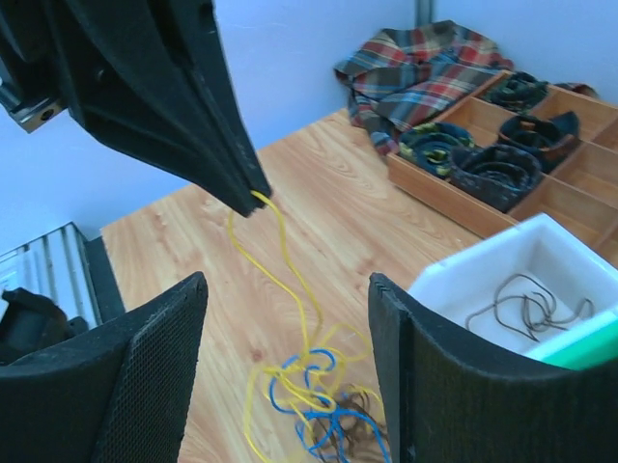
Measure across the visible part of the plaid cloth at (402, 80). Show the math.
True span ≈ 25.8 cm
Edges: (350, 117), (473, 31)
Apparent span = √((473 − 350)² + (117 − 31)²) = 150 px
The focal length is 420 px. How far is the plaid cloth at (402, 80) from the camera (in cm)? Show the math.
Depth = focal length × true span ÷ apparent span = 420 × 25.8 ÷ 150 = 72.2 cm
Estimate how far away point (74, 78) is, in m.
0.144
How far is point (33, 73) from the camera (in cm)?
15.4
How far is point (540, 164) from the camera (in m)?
0.478
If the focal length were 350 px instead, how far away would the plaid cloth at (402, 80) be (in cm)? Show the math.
Depth = focal length × true span ÷ apparent span = 350 × 25.8 ÷ 150 = 60.2 cm
